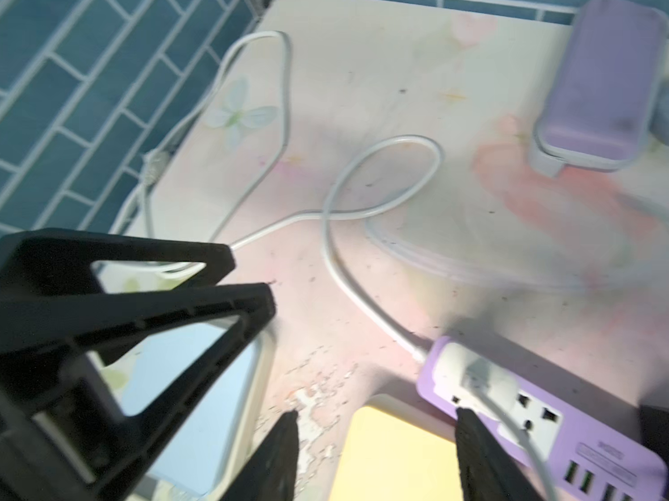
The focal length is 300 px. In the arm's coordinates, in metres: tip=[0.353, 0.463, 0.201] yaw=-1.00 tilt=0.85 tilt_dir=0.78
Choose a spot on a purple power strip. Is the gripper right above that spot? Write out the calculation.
Purple power strip: pixel (611, 472)
Where the gripper would land: (416, 392)
Error right in the picture ≈ 0.124 m
Error up in the picture ≈ -0.042 m
Picture right, in the arm's axes = (cos(yaw), sin(yaw)) = (cos(-1.00), sin(-1.00)) = (0.540, -0.841)
Picture up, in the arm's axes = (-sin(yaw), cos(yaw)) = (0.841, 0.540)
Move = error right * picture right + error up * picture up = 0.124 * (0.540, -0.841) + (-0.042) * (0.841, 0.540) = (0.032, -0.127) m
New position = tip + move = (0.353, 0.463) + (0.032, -0.127) = (0.385, 0.336) m
Distance to move = sqrt(0.032^2 + (-0.127)^2) = 0.131 m
Lined up (within 0.02 m)? 0.131 >= 0.02, so no
